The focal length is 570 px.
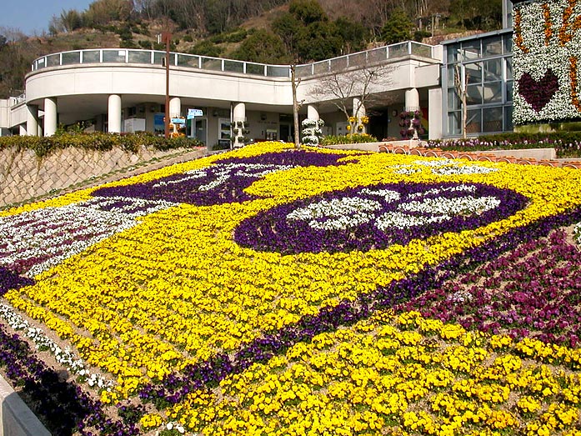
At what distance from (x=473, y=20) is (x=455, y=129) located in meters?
32.2

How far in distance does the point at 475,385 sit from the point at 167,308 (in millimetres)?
4250

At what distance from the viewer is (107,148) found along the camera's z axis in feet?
75.1

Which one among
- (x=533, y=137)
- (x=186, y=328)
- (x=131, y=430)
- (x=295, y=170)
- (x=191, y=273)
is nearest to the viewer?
(x=131, y=430)

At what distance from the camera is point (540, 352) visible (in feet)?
18.3

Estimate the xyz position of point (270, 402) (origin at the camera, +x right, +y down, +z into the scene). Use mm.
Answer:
(-190, 1746, 5363)

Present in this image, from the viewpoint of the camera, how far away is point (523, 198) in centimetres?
1055

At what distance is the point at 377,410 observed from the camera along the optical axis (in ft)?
16.5

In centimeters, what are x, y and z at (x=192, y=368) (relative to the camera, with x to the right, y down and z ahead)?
(-107, 165, 618)

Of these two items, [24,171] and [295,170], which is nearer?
[295,170]

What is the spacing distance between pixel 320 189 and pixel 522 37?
15.4 m

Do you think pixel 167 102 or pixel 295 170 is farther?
pixel 167 102

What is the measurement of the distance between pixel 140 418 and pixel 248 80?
106ft

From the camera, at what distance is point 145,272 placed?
9.04 metres

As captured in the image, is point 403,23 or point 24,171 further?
point 403,23

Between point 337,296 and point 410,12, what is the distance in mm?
63800

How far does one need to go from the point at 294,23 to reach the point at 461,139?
4819cm

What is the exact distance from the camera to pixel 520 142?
20.1 m

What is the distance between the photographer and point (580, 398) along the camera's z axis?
4832 millimetres

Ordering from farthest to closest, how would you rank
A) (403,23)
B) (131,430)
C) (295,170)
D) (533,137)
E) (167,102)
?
(403,23), (167,102), (533,137), (295,170), (131,430)

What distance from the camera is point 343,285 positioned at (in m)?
7.73

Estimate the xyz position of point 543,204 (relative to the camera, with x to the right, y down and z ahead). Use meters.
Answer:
(4.46, -0.23, 9.97)

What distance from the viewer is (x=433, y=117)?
30.5 meters
